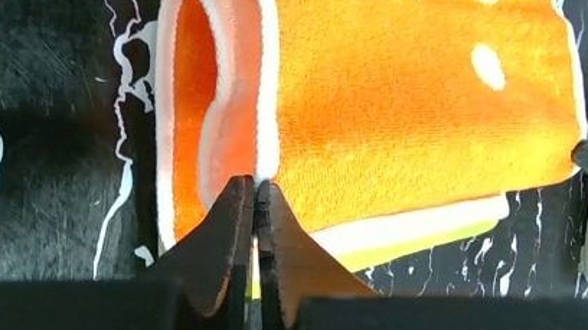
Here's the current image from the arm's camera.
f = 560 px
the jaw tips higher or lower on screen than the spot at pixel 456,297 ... higher
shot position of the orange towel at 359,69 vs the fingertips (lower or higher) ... higher
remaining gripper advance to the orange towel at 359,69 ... 5.3 centimeters
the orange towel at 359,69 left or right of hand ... right
